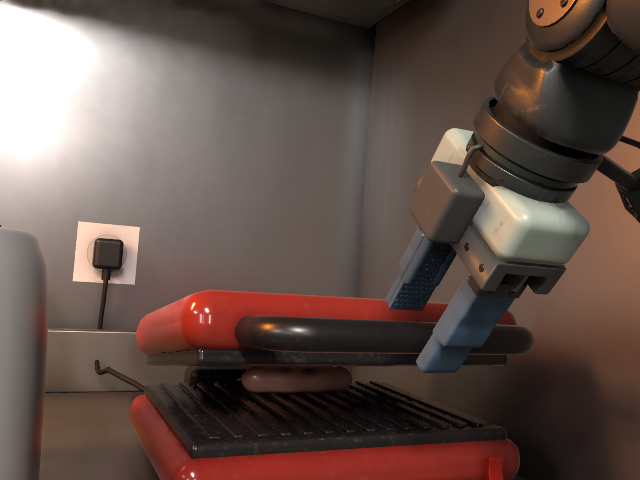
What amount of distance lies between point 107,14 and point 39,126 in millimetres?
177

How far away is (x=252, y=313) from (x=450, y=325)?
0.462ft

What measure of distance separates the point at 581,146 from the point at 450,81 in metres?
0.517

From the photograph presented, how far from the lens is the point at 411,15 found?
89.1cm

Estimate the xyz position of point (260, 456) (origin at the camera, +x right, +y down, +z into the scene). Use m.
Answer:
(-0.042, 0.153, 0.430)

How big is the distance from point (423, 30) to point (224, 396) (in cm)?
57.7

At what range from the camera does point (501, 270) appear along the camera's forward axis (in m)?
0.321

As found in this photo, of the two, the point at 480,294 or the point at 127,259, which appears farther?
the point at 127,259

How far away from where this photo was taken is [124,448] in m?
0.569

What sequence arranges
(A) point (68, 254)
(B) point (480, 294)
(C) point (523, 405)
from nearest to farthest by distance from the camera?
(B) point (480, 294), (C) point (523, 405), (A) point (68, 254)

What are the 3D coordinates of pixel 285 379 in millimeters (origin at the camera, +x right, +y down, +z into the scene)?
(-33, 132, 579)

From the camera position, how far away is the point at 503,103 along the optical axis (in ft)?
1.028

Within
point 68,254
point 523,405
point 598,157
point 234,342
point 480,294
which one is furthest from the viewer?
point 68,254

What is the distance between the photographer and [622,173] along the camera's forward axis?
0.345 m

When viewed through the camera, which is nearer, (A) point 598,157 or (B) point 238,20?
(A) point 598,157

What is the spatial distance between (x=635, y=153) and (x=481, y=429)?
274 mm

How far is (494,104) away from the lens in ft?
1.133

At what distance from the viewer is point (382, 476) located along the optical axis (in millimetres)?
459

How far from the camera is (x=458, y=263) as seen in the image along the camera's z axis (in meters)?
0.740

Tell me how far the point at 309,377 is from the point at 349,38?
0.593 m

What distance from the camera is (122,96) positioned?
821 millimetres

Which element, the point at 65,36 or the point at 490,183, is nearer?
the point at 490,183

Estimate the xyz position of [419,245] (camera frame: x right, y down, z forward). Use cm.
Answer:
(6.6, 0.4, 40.1)
